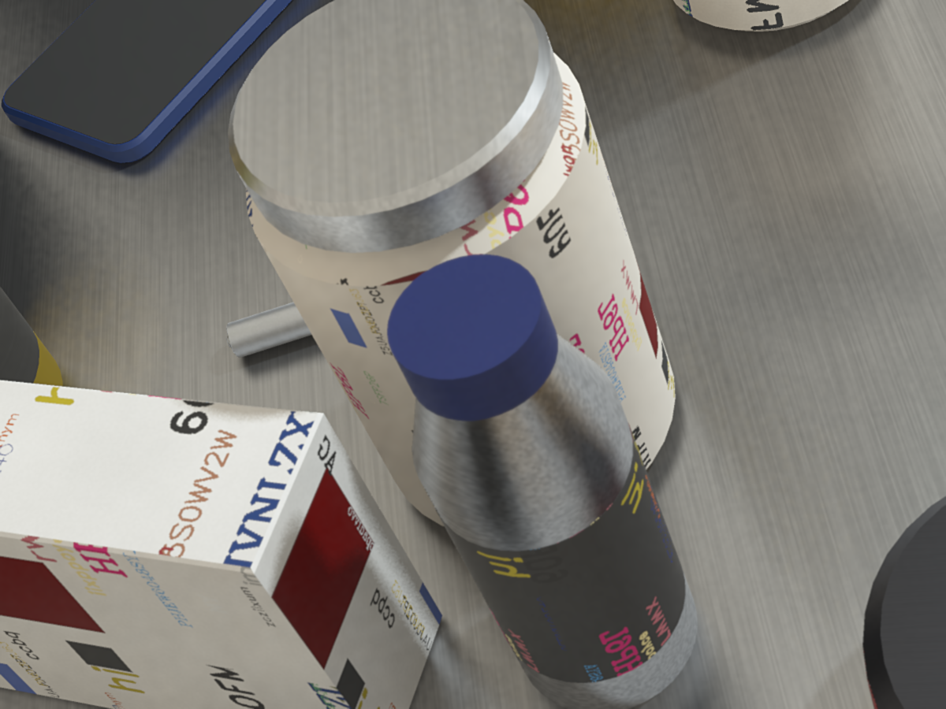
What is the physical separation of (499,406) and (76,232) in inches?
10.82

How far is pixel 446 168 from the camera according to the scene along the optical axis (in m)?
0.346

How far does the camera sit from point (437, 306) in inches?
13.00

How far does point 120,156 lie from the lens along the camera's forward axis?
57.1 cm

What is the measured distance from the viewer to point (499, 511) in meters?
0.340

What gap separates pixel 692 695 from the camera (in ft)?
1.306

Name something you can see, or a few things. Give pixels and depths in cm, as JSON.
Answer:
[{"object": "jar", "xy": [433, 178], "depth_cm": 34.6}]

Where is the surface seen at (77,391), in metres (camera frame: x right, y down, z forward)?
(-0.088, 0.008, 0.391)

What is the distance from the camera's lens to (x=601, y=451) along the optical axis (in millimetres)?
342

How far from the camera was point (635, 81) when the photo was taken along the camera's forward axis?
530mm

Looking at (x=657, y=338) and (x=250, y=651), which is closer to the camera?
(x=250, y=651)

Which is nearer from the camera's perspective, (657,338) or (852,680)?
(852,680)

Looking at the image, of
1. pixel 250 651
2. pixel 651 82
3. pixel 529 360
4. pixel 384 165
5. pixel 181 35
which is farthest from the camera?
pixel 181 35

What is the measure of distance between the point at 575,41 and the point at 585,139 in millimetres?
186

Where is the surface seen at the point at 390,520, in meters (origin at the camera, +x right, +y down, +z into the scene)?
(-0.021, 0.043, 0.453)

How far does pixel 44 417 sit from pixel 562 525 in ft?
0.401

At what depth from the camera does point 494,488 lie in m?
0.337

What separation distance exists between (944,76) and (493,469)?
22.9 cm
